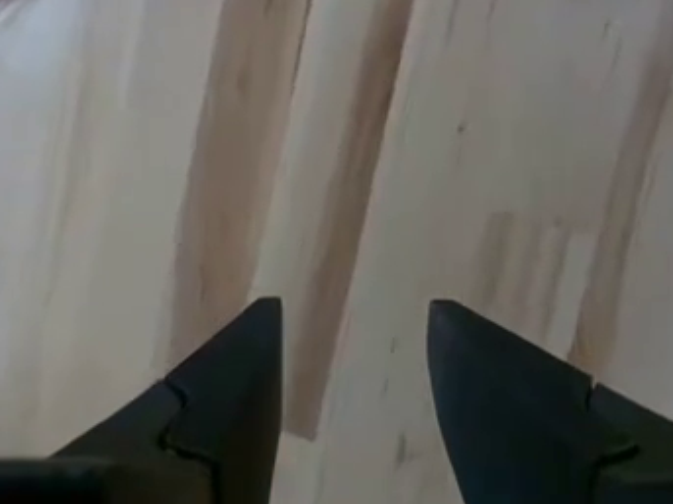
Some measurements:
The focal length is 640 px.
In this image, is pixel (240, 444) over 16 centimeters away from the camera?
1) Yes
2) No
2)
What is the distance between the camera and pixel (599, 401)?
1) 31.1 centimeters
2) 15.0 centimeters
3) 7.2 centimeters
3)
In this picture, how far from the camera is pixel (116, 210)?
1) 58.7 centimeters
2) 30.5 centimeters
2)
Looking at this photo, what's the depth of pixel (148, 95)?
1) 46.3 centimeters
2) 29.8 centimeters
2)
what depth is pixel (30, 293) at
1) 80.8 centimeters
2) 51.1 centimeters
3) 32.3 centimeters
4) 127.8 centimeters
3)
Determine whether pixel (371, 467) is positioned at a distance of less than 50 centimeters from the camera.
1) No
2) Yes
2)
